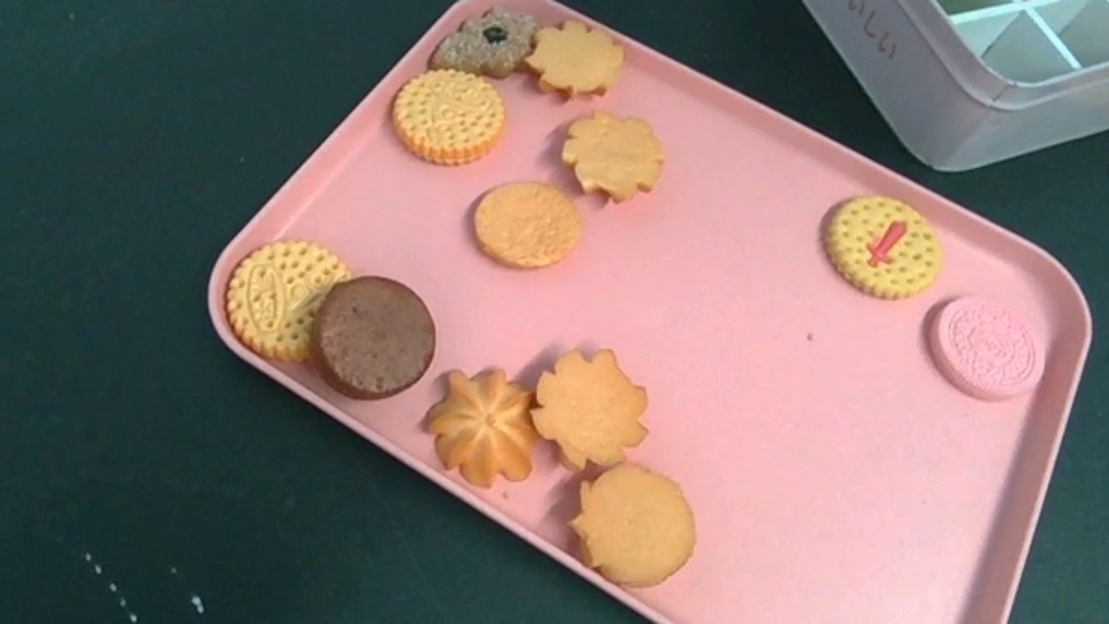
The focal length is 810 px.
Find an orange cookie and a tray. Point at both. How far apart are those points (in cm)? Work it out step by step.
Orange cookie: at (593, 405), depth ≈ 28.7 cm
Tray: at (864, 479), depth ≈ 29.6 cm
Difference across the image ≈ 10.5 cm
Depth difference = 29.6 - 28.7 = 0.9 cm
Straight-line distance = sqrt(difference across the image^2 + depth difference^2) = sqrt(10.5^2 + 0.9^2) = 10.5 cm
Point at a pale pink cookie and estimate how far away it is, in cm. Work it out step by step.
Location: (984, 346)
Opposite edges: (943, 307), (1026, 391)
Span in the image = sqrt((1026 - 943)^2 + (391 - 307)^2) = 118 px
Actual span ≈ 4.4 cm
Distance from the camera = focal length * actual span / span in the image = 810 * 4.4 / 118 = 30.2 cm
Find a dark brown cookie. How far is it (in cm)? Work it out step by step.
Location: (375, 336)
Opposite edges: (312, 337), (434, 337)
Span in the image = 434 - 312 = 122 px
Actual span ≈ 4.2 cm
Distance from the camera = focal length * actual span / span in the image = 810 * 4.2 / 122 = 27.9 cm
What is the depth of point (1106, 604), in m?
0.284
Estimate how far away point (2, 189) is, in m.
0.326
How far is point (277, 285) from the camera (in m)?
0.300
